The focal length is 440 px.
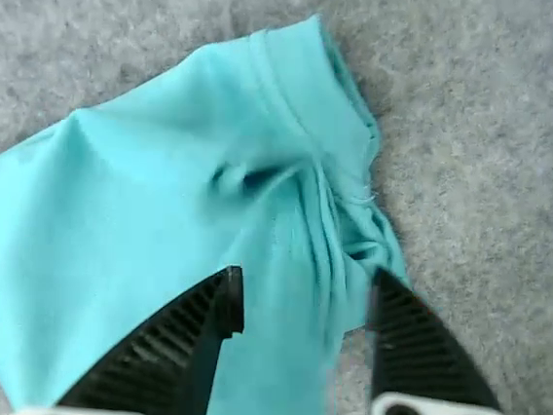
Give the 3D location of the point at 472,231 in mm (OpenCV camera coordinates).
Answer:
(88, 11, 203)

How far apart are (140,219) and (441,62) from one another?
0.14 m

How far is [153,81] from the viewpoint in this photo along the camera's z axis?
0.18m

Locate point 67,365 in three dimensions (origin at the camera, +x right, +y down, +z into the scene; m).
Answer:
(-0.082, 0.062, 0.172)

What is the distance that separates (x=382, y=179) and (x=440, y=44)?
6.0cm

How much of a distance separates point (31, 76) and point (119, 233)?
0.07 meters

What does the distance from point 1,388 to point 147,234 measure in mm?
105

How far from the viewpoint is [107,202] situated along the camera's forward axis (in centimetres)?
17.1

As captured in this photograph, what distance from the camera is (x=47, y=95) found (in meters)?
0.18

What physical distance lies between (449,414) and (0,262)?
16.2 centimetres

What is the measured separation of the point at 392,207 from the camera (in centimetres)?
19.7

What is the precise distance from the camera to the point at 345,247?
0.591ft

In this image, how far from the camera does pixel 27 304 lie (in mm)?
168

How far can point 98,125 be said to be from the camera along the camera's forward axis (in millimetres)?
166

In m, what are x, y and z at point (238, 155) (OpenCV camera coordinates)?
(-0.015, -0.020, 0.168)

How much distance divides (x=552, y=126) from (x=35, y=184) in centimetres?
21.5

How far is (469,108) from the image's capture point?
19.3 centimetres

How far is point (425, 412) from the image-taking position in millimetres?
76
